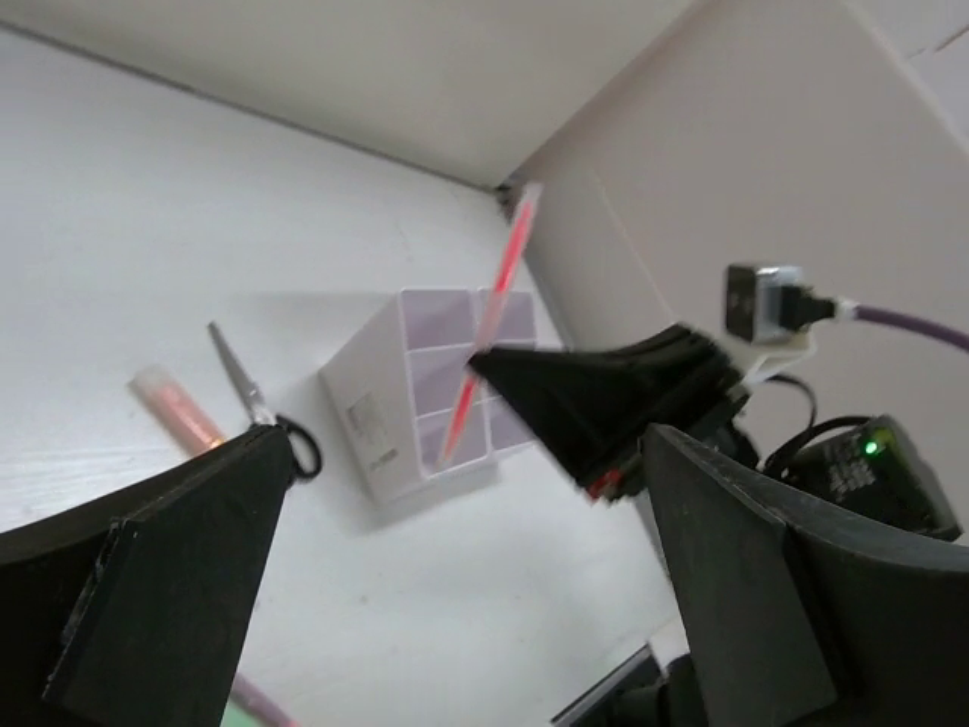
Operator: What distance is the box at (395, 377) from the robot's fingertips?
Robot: 346 mm.
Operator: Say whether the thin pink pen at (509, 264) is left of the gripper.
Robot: Nope.
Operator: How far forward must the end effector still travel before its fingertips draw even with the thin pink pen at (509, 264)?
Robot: 147 mm.
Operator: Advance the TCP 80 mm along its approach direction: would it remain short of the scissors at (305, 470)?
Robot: Yep.
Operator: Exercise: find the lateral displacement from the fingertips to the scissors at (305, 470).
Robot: 147 mm to the left.
